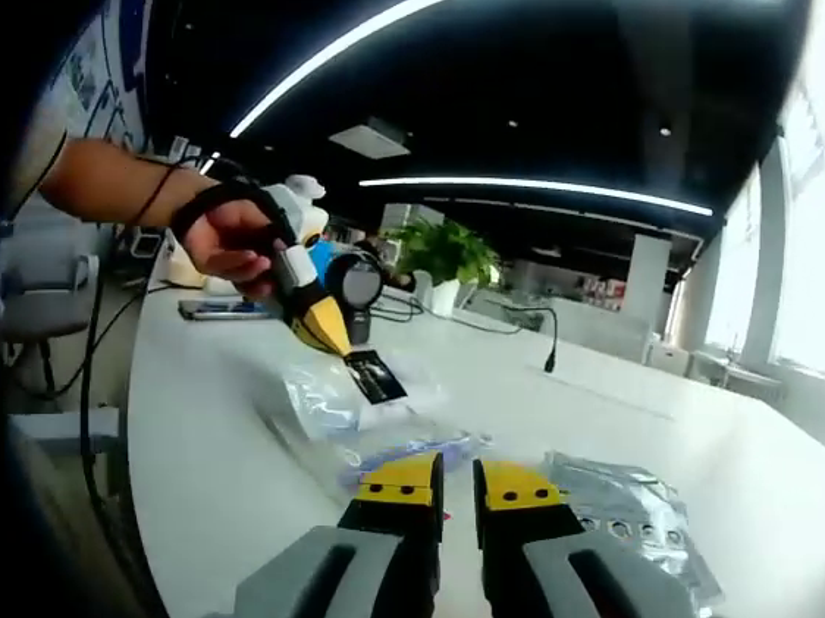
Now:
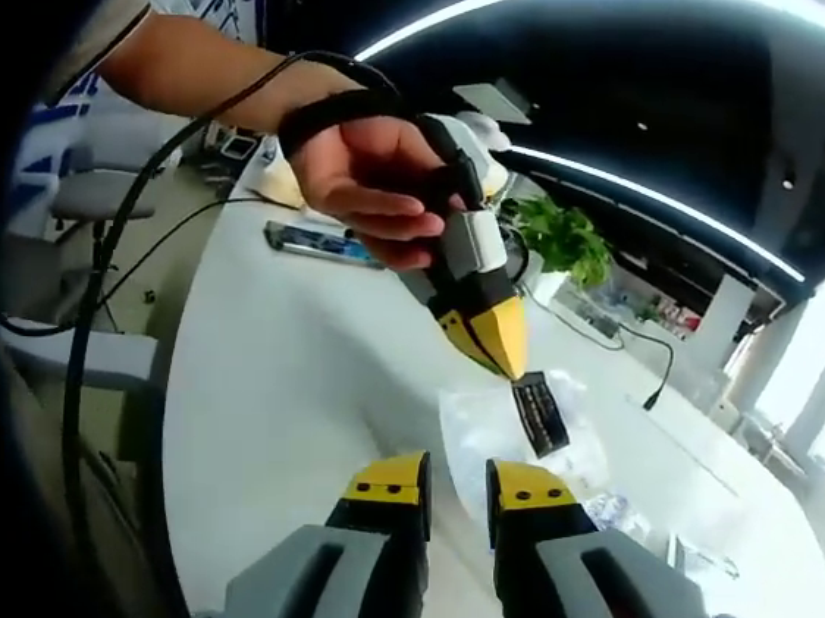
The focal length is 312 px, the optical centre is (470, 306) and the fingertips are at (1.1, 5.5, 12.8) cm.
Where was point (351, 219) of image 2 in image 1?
[224, 274]
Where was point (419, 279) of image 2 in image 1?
[274, 305]
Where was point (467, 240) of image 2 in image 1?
[285, 267]
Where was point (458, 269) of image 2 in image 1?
[287, 289]
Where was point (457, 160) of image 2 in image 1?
[279, 216]
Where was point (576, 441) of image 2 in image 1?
[415, 393]
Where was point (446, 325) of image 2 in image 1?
[295, 330]
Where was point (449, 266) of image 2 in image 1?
[284, 289]
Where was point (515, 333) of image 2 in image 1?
[331, 320]
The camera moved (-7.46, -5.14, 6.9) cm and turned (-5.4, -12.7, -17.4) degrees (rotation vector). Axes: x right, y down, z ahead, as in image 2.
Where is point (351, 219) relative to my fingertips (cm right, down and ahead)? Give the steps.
In image 1: (224, 274)
Lens distortion: too large to triangulate
Depth by eye ~ 17.0 cm
Right of the camera ~ -7.0 cm
Down from the camera ~ -5.2 cm
From the fingertips = (right, down, depth) - fingertips = (-7.0, -5.2, 17.0) - (1.1, 5.5, 12.8) = (-8.1, -10.7, 4.2) cm
Between the fingers? no
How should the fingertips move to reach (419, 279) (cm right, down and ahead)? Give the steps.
In image 1: (274, 305)
Lens distortion: too large to triangulate
Depth by eye ~ 19.5 cm
Right of the camera = (x - centre x) * depth / focal length = (419 - 470) * 19.5 / 312 = -3.2 cm
Down from the camera = (y - centre y) * depth / focal length = (279 - 306) * 19.5 / 312 = -1.7 cm
From the fingertips = (right, down, depth) - fingertips = (-3.2, -1.7, 19.5) - (1.1, 5.5, 12.8) = (-4.3, -7.2, 6.7) cm
Between the fingers? no
